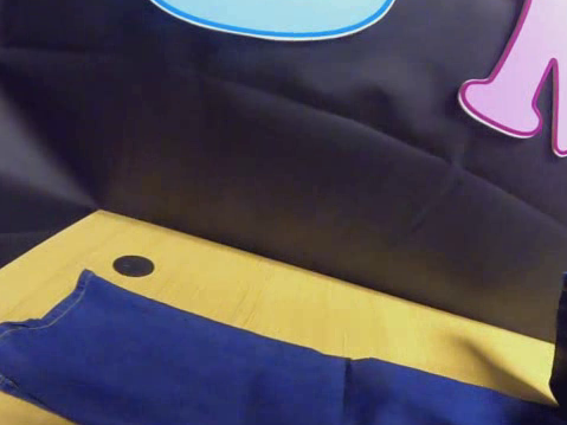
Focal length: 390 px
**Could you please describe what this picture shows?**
A dark blue piece of denim-like clothing lies on a light wooden surface in front of a black backdrop with parts of pastel cut-out shapes on it.

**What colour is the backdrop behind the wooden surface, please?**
Black

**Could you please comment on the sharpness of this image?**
The image is somewhat soft and grainy, with little fine detail.

**Taking depth into account, what's the distance between point (322, 375) and the point @ (245, 400)?**
9 centimeters

